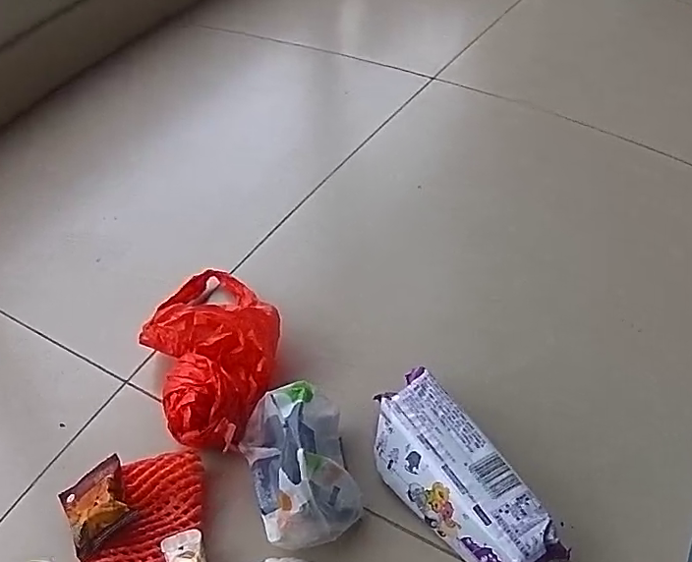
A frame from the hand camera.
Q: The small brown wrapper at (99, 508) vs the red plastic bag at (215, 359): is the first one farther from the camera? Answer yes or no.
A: no
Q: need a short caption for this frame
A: Bags and packaging on a tiled floor
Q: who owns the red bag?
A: Can't tell from a photo
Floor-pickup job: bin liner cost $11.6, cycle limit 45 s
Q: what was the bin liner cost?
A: $11.6
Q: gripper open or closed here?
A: Can't tell, no gripper in view
